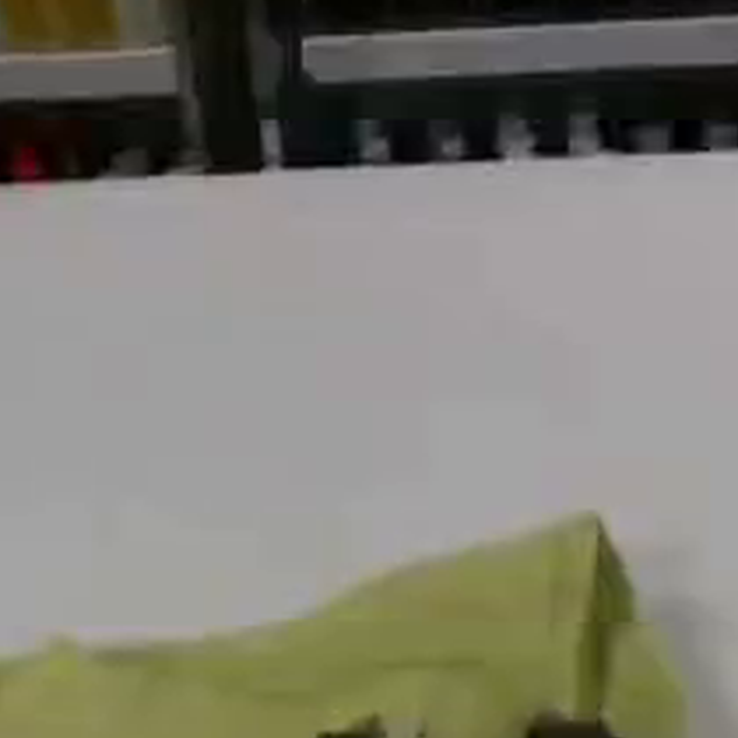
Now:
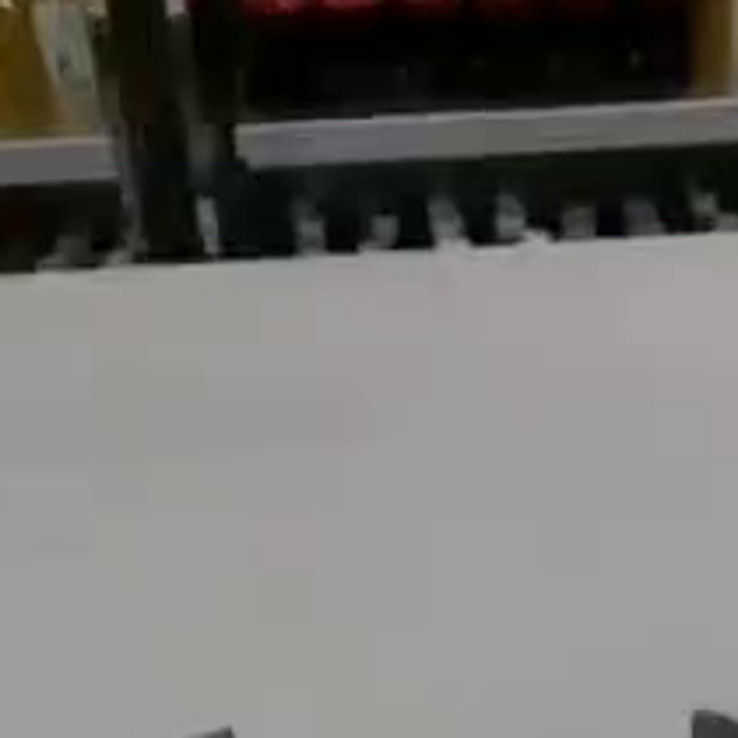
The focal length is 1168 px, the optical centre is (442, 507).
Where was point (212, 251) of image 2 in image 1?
[275, 169]
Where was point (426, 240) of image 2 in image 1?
[497, 157]
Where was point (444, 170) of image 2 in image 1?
[517, 88]
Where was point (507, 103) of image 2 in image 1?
[583, 16]
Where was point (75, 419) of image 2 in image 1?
[131, 335]
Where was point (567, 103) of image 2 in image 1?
[645, 17]
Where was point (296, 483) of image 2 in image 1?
[359, 405]
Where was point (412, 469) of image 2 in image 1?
[481, 393]
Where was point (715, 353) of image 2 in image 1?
out of view
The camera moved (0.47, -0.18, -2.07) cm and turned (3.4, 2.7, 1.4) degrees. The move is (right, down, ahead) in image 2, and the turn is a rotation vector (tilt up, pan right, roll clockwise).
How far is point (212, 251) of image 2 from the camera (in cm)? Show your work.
Same point in image 1: (275, 169)
Lens distortion: small
Without the rotation = (275, 169) rotated by (-3.4, -2.7, -1.4) degrees = (214, 245)
Disparity in y = 245 - 251 = -6 px, too small to triangulate
Depth by eye ~ 105.3 cm
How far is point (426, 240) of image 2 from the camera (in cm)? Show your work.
Same point in image 1: (497, 157)
Lens distortion: small
Without the rotation = (497, 157) rotated by (-3.4, -2.7, -1.4) degrees = (434, 231)
Disparity in y = 231 - 240 = -9 px, too small to triangulate
Depth by eye ~ 123.1 cm
